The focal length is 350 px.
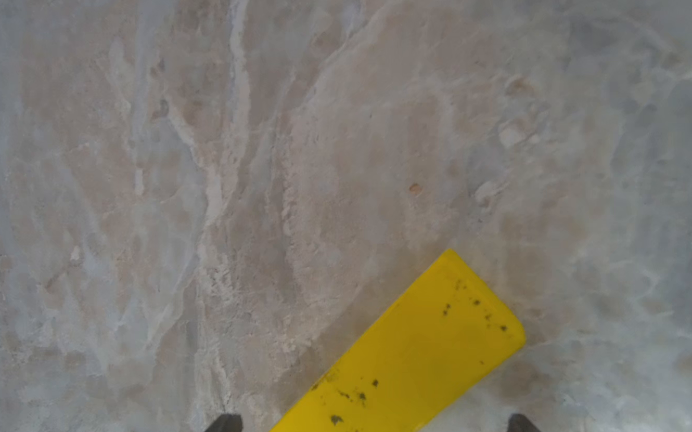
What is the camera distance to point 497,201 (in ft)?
0.332

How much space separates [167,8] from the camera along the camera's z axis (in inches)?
5.76

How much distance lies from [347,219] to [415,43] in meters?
0.056

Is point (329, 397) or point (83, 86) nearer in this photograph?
point (329, 397)

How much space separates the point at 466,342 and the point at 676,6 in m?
0.094

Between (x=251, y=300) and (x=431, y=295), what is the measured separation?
7.5cm

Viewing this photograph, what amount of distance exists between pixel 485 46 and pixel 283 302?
0.345 feet

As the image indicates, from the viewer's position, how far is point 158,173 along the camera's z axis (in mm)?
154

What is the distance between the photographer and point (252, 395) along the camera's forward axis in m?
0.142

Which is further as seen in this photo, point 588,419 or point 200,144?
point 200,144

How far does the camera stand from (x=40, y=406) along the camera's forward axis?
0.201 metres

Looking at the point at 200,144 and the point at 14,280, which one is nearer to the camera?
the point at 200,144

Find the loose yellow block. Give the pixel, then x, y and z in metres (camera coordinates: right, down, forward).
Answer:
(393, 378), at (0.014, 0.045, 0.101)

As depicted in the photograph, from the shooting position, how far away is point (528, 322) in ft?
0.327

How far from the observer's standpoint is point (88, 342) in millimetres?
181

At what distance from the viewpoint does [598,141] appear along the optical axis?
90 mm

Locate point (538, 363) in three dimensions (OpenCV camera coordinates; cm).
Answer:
(5.8, 4.1, 9.9)

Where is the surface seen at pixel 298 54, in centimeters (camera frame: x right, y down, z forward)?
(-1.6, -5.2, 12.4)
